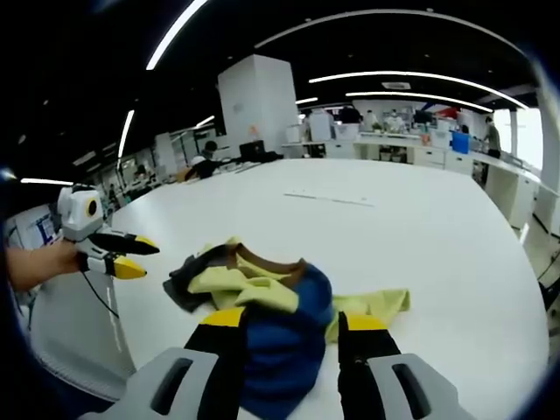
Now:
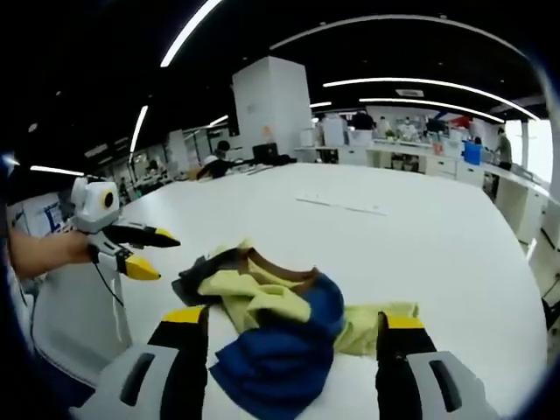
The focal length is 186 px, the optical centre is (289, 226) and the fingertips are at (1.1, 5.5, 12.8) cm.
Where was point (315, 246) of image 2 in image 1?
[303, 238]
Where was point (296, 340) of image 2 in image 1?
[285, 332]
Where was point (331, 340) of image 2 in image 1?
[321, 330]
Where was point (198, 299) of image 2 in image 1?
[189, 298]
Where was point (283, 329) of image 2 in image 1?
[272, 321]
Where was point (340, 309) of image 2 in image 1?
[328, 297]
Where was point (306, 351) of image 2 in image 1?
[297, 342]
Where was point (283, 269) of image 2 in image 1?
[271, 262]
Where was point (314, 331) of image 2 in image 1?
[303, 321]
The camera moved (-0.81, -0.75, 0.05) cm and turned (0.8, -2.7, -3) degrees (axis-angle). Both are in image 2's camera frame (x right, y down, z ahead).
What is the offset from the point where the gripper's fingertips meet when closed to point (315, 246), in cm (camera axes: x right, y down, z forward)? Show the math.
Match in image 1: (303, 238)
Lens distortion: small
Corrected for the turn = (303, 238) rotated by (-0.8, 2.7, 3) degrees = (311, 242)
Shift in x = 311 - 315 = -4 px, too small to triangulate
Depth by eye ~ 36.3 cm
Right of the camera = (x - centre x) * depth / focal length = (315 - 289) * 36.3 / 186 = 5.1 cm
Down from the camera = (y - centre y) * depth / focal length = (246 - 226) * 36.3 / 186 = 3.9 cm
From the fingertips = (right, down, depth) - fingertips = (5.1, 3.9, 36.3) - (1.1, 5.5, 12.8) = (4.0, -1.6, 23.5) cm
Would closing now pinch that exact spot? no
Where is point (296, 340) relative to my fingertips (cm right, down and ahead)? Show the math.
Match in image 1: (285, 332)
Lens distortion: too large to triangulate
Depth by eye ~ 15.7 cm
Right of the camera ~ 0.7 cm
Down from the camera ~ 11.2 cm
From the fingertips = (right, down, depth) - fingertips = (0.7, 11.2, 15.7) - (1.1, 5.5, 12.8) = (-0.4, 5.7, 2.9) cm
Would closing now pinch that exact spot? no
